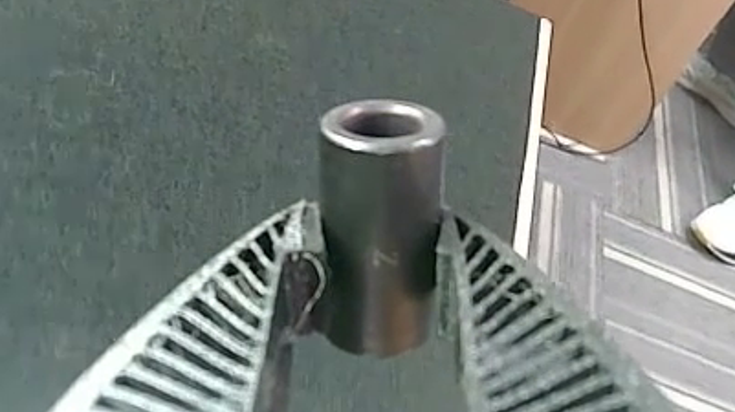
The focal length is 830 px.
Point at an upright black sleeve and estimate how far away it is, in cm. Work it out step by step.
Position in the image: (383, 154)
Endpoints: (374, 354), (383, 99)
Size in pixels = √((383 − 374)² + (354 − 99)²) = 255 px
Actual size ≈ 4.0 cm
Depth = focal length × actual size / size in pixels = 830 × 4.0 / 255 = 13.0 cm
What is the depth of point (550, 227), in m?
1.377
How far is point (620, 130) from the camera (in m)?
1.603
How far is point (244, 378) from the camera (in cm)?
9.5
